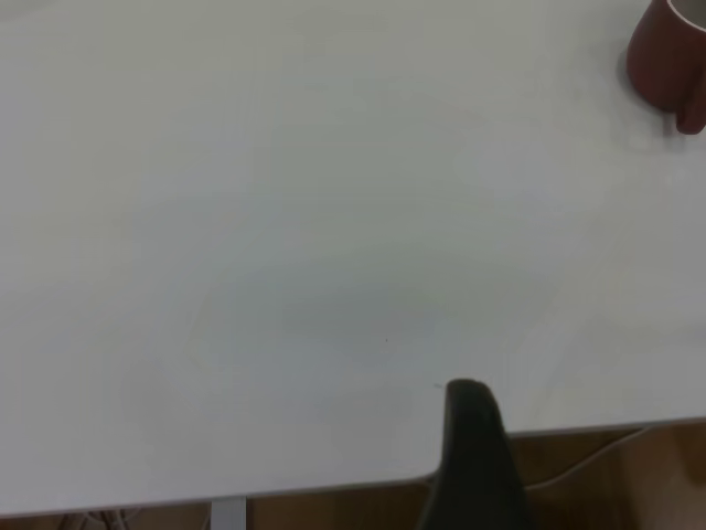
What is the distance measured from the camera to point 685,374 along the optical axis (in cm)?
47.8

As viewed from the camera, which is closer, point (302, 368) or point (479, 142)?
point (302, 368)

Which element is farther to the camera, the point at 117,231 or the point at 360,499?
the point at 360,499

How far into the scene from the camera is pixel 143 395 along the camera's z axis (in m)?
0.478

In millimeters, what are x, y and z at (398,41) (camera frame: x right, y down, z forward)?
(35, -210, 614)

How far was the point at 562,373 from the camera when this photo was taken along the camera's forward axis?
1.574 ft

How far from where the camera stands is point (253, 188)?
0.550 m

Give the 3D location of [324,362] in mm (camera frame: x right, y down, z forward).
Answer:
(-26, 65, 486)

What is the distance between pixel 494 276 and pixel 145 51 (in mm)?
372

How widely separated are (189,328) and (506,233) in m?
0.253

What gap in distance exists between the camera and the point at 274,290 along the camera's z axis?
510 millimetres

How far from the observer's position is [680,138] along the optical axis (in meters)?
0.563

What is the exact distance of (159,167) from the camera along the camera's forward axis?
0.560 metres

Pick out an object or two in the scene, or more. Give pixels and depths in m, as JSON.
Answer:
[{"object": "red cup", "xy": [666, 56], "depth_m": 0.526}]

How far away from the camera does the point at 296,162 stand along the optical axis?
1.836 ft

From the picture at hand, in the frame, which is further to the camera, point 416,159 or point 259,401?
point 416,159

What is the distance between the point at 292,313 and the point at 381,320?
0.217ft

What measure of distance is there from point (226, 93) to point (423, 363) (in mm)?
295
